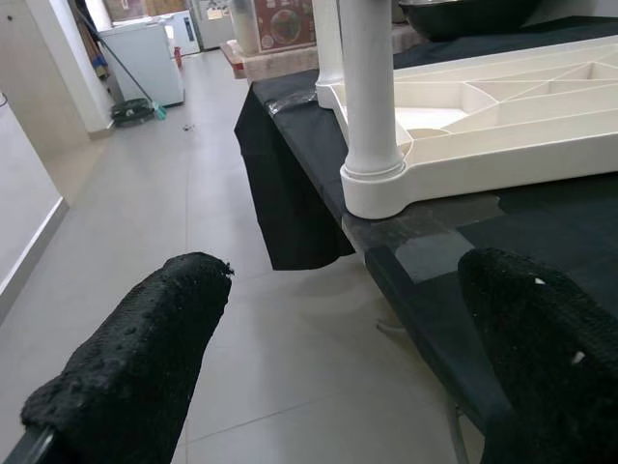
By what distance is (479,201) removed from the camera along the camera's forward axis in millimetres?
301

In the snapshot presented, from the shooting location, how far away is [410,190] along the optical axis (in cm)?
30.1

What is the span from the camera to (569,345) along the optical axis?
64mm

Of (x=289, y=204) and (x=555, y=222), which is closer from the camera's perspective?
(x=555, y=222)

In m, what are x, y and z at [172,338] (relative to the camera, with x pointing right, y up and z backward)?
(-0.026, -0.020, -0.073)

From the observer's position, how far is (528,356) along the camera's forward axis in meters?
0.074

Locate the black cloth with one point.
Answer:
(279, 155)

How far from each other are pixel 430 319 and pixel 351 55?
0.161 metres

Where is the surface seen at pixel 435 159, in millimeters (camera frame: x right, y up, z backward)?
(94, 56, -307)

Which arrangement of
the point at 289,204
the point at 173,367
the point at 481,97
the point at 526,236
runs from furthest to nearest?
the point at 289,204 → the point at 481,97 → the point at 526,236 → the point at 173,367

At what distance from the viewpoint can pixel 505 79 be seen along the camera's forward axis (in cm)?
43.0

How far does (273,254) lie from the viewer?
3.273ft

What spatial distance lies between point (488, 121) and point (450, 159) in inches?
4.15

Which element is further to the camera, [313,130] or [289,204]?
[289,204]

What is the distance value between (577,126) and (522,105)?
6.8 centimetres

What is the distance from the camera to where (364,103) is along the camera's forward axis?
0.831 ft

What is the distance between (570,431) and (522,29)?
1.003 metres

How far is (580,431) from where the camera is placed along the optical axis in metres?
0.062
